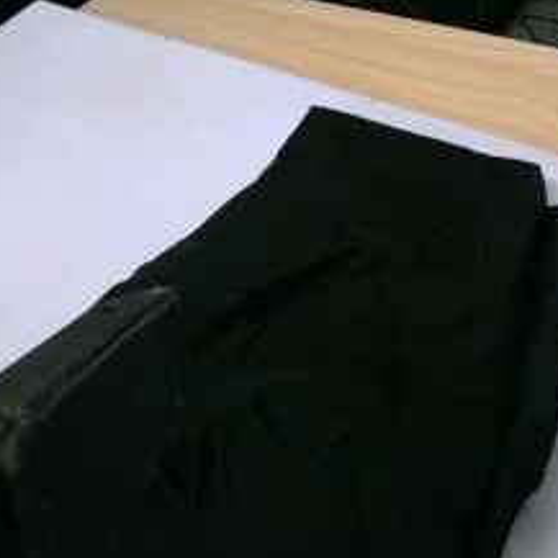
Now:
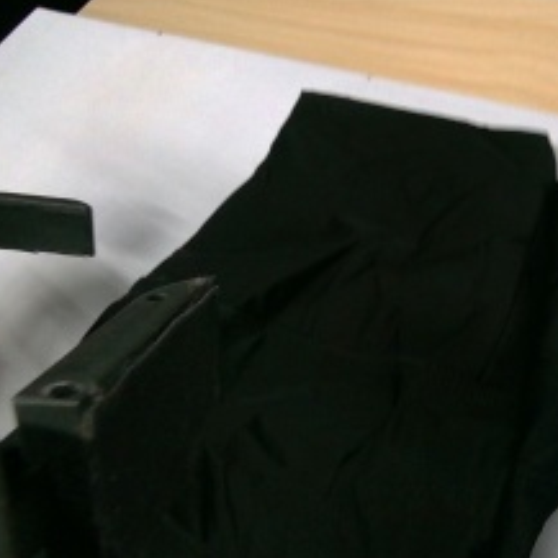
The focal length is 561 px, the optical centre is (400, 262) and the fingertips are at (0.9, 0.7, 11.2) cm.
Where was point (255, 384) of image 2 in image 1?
[259, 367]
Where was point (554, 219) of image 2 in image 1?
[541, 241]
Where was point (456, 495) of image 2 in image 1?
[446, 473]
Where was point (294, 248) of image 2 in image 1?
[299, 247]
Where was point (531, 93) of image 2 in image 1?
[521, 131]
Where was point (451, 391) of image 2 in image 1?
[447, 381]
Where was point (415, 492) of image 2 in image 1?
[408, 470]
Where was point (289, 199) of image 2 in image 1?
[294, 203]
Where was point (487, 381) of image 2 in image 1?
[480, 374]
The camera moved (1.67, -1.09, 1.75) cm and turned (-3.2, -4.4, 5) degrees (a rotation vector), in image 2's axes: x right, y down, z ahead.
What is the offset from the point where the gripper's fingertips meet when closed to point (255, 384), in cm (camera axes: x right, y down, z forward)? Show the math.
Same point in image 1: (259, 367)
Lens distortion: small
With the camera's turn undone = (259, 367) rotated by (3.2, 4.4, -5) degrees = (313, 343)
Parallax in x = 313 - 255 = 58 px
Pixels from centre = 313 - 400 = -87 px
Depth = (focal length * move right - pixels from centre * move ahead) / parallax = (561 * 1.67 - (-87) * 1.75) / 58 = (936.87 - (-152.25)) / 58 = 1089.12 / 58 = 18.8 cm
Right of the camera = (x - centre x) * depth / focal length = (255 - 400) * 18.8 / 561 = -4.9 cm
Down from the camera = (y - centre y) * depth / focal length = (384 - 262) * 18.8 / 561 = 4.1 cm
From the fingertips = (right, down, depth) - fingertips = (-4.9, 4.1, 18.8) - (0.9, 0.7, 11.2) = (-5.8, 3.4, 7.6) cm
Between the fingers? no
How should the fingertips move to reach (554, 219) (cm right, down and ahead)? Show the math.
Same point in image 1: (541, 241)
Lens distortion: small
With the camera's turn undone = (541, 241) rotated by (3.2, 4.4, -5) degrees = (585, 194)
Parallax in x = 585 - 554 = 31 px
Pixels from centre = 585 - 400 = 185 px
Depth = (focal length * move right - pixels from centre * move ahead) / parallax = (561 * 1.67 - 185 * 1.75) / 31 = (936.87 - 323.75) / 31 = 613.12 / 31 = 19.8 cm
Right of the camera = (x - centre x) * depth / focal length = (554 - 400) * 19.8 / 561 = 5.4 cm
Down from the camera = (y - centre y) * depth / focal length = (219 - 262) * 19.8 / 561 = -1.5 cm
From the fingertips = (right, down, depth) - fingertips = (5.4, -1.5, 19.8) - (0.9, 0.7, 11.2) = (4.5, -2.2, 8.6) cm
Between the fingers? no
